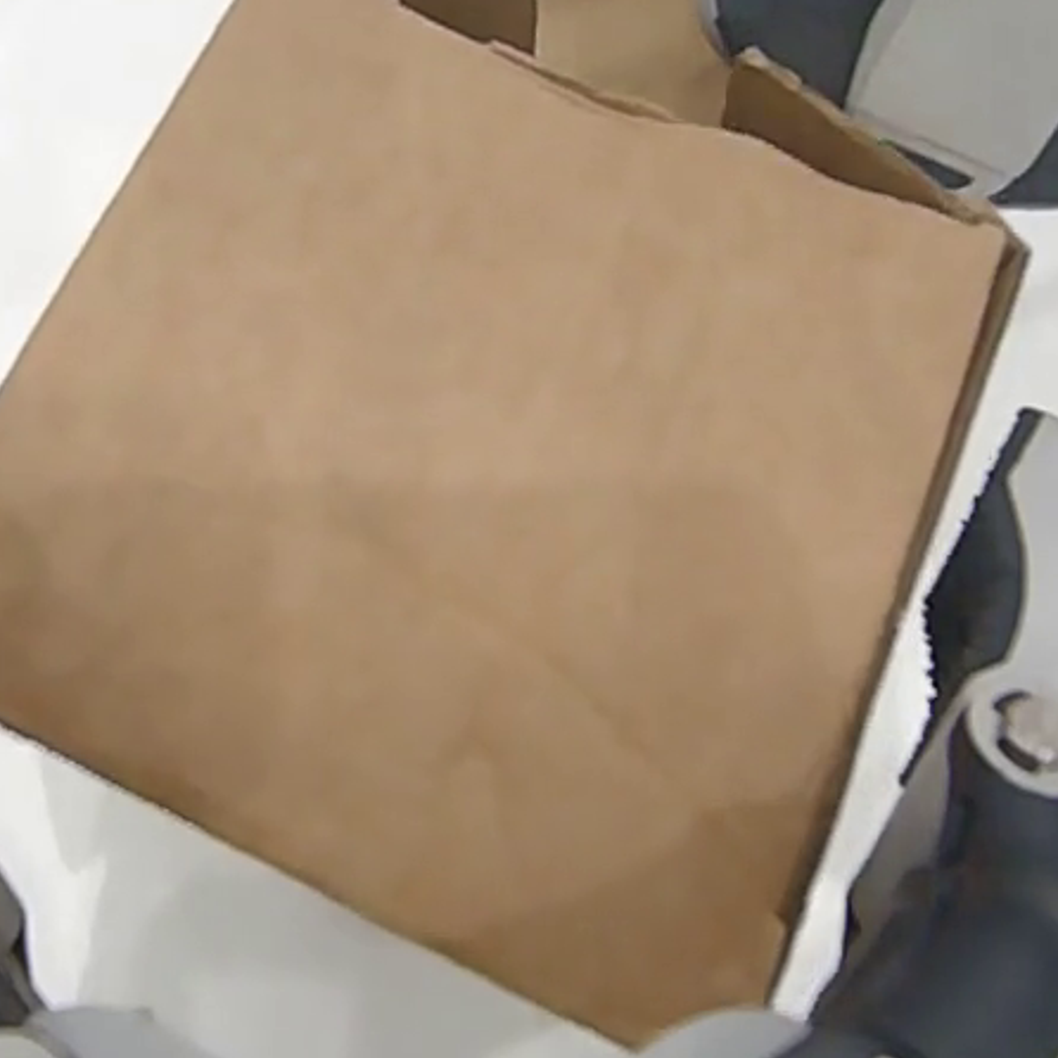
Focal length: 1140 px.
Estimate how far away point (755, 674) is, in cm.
9.4
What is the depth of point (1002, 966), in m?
0.067
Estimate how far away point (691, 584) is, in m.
0.096
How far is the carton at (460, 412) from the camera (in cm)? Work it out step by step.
Actual size ~ 8.1 cm
Edges: (101, 222), (885, 637)
Apparent size = sqrt((885 - 101)**2 + (637 - 222)**2) = 887 px
Distance = focal length * actual size / apparent size = 1140 * 8.1 / 887 = 10.4 cm
